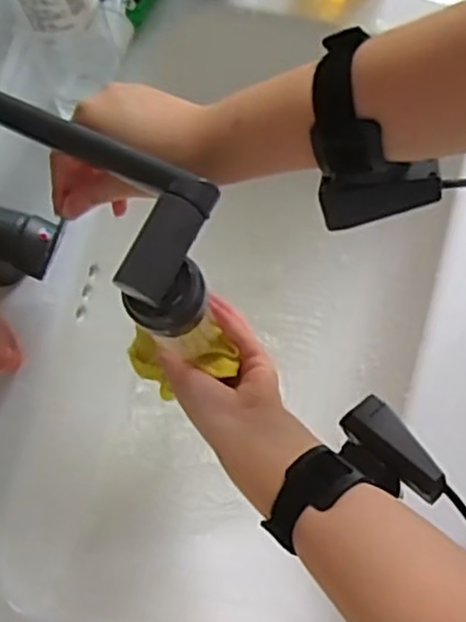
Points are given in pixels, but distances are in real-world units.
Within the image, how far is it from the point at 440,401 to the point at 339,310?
16.7cm

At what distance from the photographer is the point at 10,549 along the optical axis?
549 millimetres

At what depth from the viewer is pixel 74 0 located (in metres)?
0.51

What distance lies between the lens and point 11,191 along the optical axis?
0.64 m

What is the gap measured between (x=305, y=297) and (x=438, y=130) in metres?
0.35

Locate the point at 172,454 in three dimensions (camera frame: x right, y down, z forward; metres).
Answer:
(-0.058, 0.140, 0.664)

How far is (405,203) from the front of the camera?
0.42 metres

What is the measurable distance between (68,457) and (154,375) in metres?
0.15

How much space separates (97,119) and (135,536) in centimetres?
34.9

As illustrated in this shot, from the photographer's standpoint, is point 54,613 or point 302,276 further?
point 302,276

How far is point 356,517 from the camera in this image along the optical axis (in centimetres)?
35.1

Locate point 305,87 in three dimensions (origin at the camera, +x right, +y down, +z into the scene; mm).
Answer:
(38, -110, 380)

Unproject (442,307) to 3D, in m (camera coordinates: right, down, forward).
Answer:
(0.166, 0.000, 0.554)

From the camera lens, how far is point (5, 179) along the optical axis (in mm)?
638

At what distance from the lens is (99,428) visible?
2.130ft

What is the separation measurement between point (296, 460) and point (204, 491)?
28.2 cm

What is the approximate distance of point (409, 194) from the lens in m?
0.42

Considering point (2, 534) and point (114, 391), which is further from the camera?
point (114, 391)

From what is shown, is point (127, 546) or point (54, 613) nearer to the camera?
point (54, 613)

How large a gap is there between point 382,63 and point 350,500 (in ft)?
0.72

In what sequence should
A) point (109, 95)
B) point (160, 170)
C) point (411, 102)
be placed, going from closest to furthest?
point (411, 102) < point (160, 170) < point (109, 95)

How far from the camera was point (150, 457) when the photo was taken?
657 mm

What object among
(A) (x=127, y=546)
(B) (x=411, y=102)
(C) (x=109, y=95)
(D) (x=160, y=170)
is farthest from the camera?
(A) (x=127, y=546)
